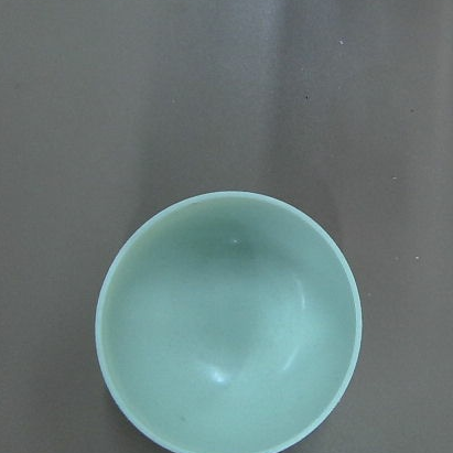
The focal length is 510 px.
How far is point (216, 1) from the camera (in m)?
0.336
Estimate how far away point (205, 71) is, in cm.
33.1
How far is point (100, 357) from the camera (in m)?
0.254
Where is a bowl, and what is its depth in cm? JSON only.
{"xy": [229, 321], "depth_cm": 31.0}
